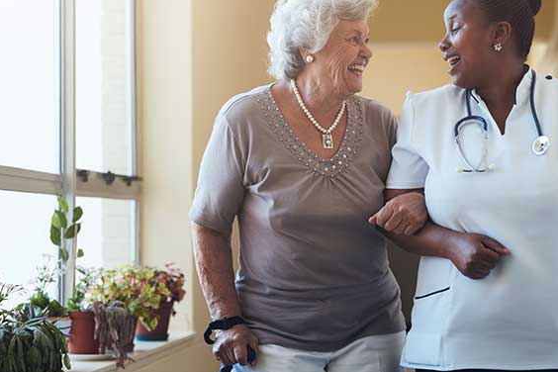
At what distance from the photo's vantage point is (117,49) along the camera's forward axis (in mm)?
3609

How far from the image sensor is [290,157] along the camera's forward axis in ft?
7.17

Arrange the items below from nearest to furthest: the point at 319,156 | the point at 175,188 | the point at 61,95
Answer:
the point at 319,156 → the point at 61,95 → the point at 175,188

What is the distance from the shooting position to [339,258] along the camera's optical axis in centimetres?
216

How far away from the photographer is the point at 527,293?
1805mm

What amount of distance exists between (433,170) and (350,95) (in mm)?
442

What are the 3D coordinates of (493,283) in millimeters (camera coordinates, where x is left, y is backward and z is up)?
(-391, -1819, -178)

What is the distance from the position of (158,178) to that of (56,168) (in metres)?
0.74

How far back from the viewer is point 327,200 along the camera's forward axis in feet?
7.04

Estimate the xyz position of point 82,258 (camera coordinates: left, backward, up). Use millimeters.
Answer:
(637, -3270, -236)

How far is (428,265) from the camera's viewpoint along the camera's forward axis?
1.93 meters

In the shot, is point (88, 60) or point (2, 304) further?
point (88, 60)

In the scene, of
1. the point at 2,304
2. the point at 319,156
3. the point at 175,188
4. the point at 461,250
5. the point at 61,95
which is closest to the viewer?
the point at 461,250

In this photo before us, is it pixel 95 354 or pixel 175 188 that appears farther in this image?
pixel 175 188

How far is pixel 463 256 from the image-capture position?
179 cm

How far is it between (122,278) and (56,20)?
32.5 inches

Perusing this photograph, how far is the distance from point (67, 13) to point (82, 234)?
28.1 inches

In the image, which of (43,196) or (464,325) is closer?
(464,325)

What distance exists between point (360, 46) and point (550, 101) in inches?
21.8

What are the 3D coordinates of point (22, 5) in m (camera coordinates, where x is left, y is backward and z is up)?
(0.73, -2.85, 0.51)

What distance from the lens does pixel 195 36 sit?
151 inches

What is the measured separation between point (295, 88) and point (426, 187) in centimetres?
52

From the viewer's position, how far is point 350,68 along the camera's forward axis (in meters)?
2.25
